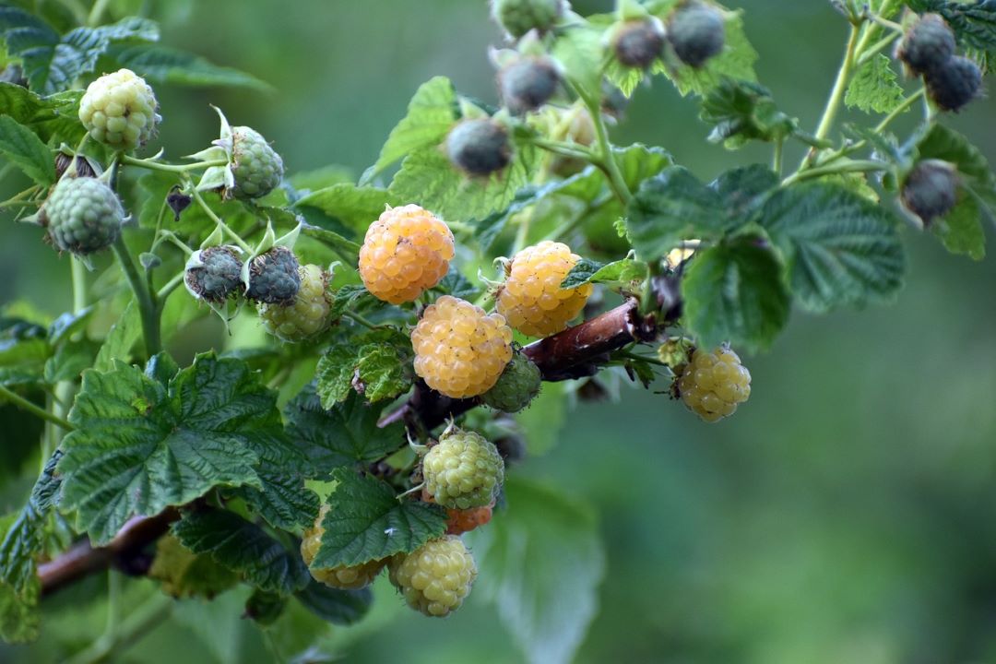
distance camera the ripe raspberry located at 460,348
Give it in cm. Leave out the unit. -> 30.9
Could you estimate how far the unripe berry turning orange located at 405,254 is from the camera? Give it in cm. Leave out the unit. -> 31.4
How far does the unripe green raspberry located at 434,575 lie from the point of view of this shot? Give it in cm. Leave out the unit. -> 32.1
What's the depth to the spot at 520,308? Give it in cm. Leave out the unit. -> 32.0
